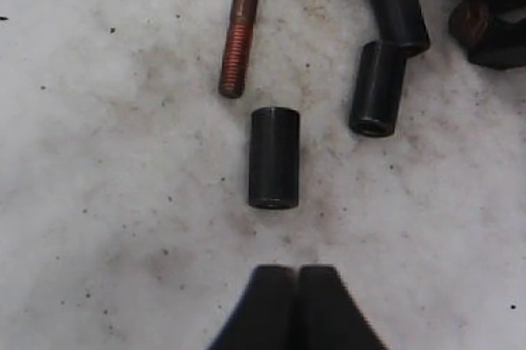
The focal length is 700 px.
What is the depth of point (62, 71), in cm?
24.0
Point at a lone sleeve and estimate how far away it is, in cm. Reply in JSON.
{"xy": [276, 158], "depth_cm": 23.7}
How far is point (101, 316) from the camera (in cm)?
22.1
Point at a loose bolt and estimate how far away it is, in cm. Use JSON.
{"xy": [245, 3], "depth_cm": 25.7}
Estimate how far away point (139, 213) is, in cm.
23.4
